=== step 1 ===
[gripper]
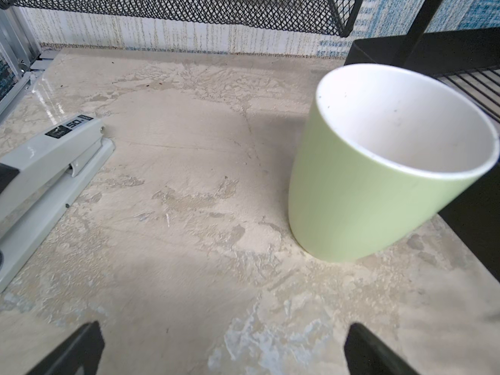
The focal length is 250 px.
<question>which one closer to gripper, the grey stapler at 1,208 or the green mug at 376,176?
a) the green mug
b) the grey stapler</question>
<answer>a)</answer>
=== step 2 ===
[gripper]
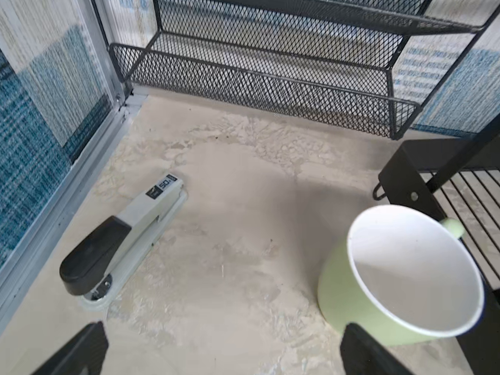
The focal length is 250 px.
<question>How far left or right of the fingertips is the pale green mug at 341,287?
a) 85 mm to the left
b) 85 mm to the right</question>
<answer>b)</answer>
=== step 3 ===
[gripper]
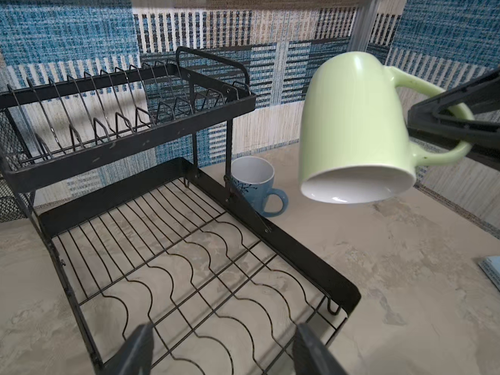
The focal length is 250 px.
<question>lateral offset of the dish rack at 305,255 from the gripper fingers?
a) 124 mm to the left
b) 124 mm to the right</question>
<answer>b)</answer>
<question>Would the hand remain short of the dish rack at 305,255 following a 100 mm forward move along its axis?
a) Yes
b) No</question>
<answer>a)</answer>
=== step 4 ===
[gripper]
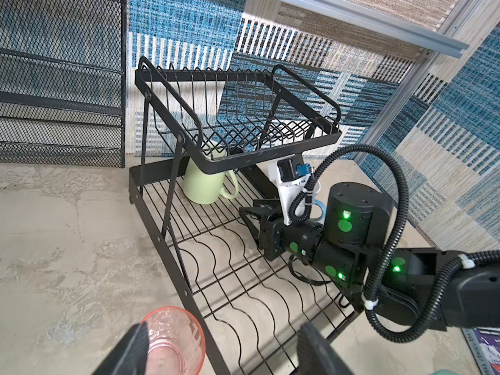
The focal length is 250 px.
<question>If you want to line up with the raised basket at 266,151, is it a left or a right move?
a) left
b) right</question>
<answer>b)</answer>
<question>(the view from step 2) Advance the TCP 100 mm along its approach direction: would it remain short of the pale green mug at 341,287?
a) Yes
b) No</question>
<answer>b)</answer>
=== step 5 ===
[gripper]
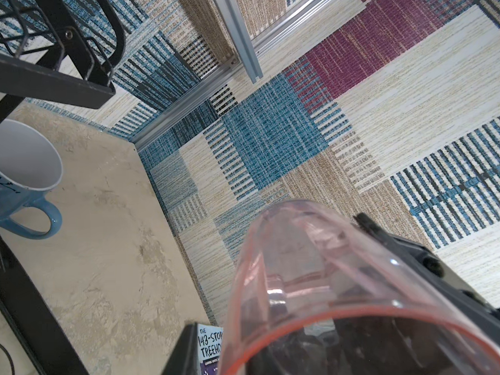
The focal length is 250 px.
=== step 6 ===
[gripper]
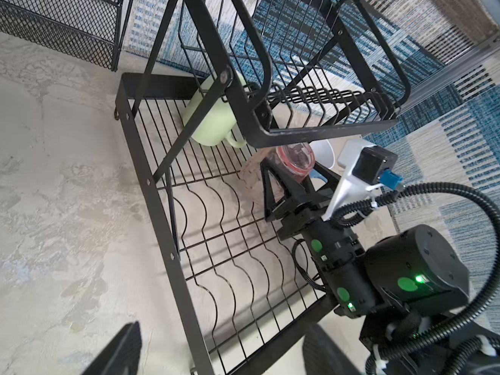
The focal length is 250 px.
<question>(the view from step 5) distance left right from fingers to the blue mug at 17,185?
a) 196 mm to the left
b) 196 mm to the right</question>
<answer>a)</answer>
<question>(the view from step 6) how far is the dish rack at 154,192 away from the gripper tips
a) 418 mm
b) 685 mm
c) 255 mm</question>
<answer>c)</answer>
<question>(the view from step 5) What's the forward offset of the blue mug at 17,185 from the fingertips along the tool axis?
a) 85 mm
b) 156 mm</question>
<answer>b)</answer>
